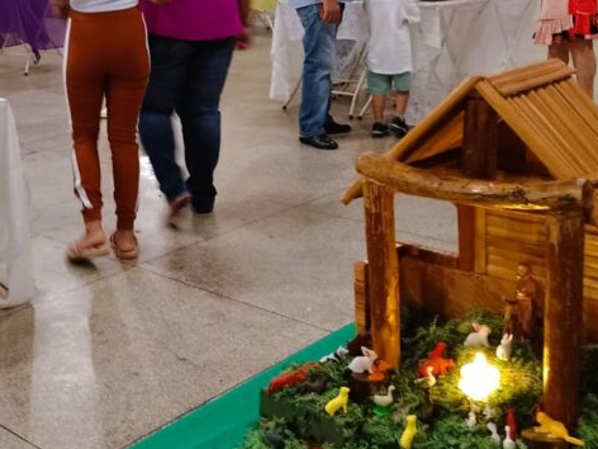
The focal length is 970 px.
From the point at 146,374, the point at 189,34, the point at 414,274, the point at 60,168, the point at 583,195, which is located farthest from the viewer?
the point at 60,168

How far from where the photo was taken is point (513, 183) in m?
1.14

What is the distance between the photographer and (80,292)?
3413 millimetres

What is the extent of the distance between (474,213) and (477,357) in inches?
7.6

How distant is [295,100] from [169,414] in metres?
4.37

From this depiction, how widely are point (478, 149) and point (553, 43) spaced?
4503 mm

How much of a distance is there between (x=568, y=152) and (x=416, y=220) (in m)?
3.00

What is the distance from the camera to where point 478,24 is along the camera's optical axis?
19.8 feet

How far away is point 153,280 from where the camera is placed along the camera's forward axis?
351 centimetres

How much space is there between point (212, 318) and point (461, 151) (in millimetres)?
2043

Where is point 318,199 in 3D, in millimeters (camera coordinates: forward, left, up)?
(4484, -86, 114)

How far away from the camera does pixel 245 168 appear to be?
504 centimetres

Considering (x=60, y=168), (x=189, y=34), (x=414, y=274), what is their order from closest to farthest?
(x=414, y=274), (x=189, y=34), (x=60, y=168)

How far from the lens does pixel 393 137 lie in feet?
18.3

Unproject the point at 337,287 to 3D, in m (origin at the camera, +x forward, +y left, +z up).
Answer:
(3.44, -0.13, -0.22)

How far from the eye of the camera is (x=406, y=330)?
4.65 ft

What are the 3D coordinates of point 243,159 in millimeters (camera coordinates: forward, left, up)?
(5224, 296, 350)

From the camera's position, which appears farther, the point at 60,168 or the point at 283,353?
the point at 60,168

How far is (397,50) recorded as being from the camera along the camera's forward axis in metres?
5.41

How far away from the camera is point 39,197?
15.2 feet

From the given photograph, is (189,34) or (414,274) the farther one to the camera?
(189,34)

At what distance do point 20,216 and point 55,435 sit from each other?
877 mm

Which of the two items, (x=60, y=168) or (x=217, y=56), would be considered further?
(x=60, y=168)
